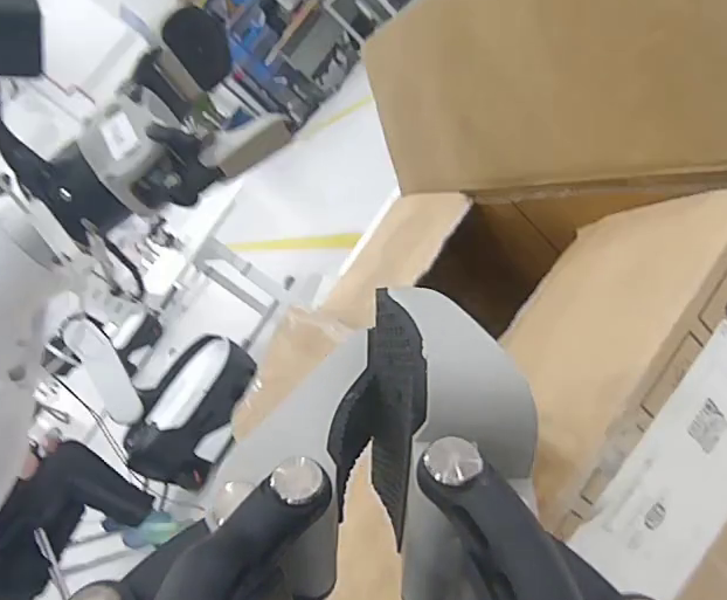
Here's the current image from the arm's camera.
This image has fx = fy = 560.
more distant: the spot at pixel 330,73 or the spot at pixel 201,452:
The spot at pixel 330,73.
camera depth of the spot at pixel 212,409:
2.23 metres.
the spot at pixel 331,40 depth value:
5.28 metres.
